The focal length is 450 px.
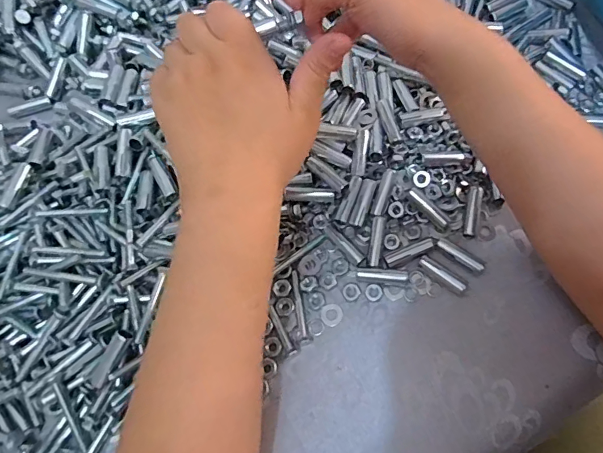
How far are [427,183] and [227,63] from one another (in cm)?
17.9

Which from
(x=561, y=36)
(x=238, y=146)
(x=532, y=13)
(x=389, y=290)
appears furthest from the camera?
(x=532, y=13)

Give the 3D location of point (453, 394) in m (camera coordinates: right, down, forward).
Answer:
(0.106, 0.116, 0.303)

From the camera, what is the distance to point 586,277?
25.9 cm

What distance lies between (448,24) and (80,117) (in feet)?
1.04

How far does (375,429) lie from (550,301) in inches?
6.17

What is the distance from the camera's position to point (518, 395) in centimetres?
29.5

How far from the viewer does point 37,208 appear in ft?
1.25

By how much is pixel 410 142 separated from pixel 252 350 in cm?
21.4

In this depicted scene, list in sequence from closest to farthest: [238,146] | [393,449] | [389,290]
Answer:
[238,146]
[393,449]
[389,290]

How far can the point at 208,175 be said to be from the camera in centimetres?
23.6

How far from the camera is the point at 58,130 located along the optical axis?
16.73 inches

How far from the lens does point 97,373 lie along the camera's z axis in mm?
328

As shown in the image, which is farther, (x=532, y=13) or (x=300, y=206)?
(x=532, y=13)

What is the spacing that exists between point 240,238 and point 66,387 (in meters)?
0.20

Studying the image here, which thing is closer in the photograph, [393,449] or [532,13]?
[393,449]

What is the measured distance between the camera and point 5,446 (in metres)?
0.34

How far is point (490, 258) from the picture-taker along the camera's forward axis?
332 millimetres

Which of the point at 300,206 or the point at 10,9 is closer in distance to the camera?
the point at 300,206

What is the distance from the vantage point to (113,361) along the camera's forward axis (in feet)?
1.06

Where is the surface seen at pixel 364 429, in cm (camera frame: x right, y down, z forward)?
(4.4, 13.7, 30.5)

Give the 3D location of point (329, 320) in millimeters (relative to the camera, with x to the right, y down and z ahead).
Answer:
(22, 70, 336)
